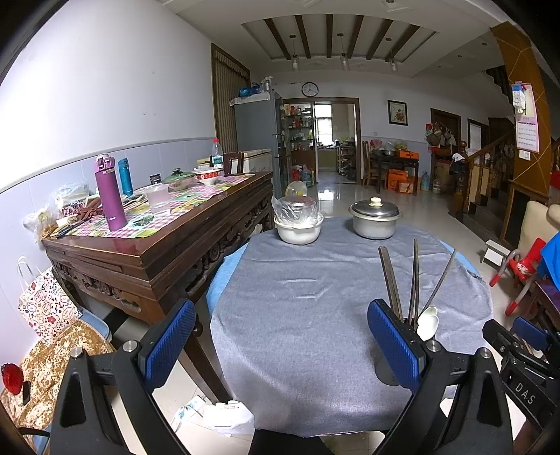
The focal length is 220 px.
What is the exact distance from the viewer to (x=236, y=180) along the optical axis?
95.4 cm

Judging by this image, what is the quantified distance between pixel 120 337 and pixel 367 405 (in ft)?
4.89

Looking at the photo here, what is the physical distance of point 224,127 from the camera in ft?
8.71

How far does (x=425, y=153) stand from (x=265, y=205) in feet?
15.71

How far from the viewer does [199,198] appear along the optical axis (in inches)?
26.47

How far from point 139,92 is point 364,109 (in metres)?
4.43

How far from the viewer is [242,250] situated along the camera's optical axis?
29.44 inches

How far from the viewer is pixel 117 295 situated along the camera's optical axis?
46.0cm

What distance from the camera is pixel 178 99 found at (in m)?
1.61

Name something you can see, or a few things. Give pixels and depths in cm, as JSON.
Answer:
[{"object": "purple flask", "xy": [109, 193], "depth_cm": 43.8}, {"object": "carved wooden sideboard", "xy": [168, 252], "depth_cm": 42.5}]

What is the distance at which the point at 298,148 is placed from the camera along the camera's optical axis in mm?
4645

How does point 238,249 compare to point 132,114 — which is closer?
point 238,249

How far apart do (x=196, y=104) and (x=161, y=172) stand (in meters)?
1.01

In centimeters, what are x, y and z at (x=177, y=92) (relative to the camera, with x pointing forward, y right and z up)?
(156.4, -100.6, 145.2)

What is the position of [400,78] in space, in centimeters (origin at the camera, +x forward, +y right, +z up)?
(325.5, 275.0, 367.1)

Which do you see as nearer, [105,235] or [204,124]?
[105,235]

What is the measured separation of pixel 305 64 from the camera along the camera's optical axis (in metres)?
3.31

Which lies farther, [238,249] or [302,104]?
[302,104]
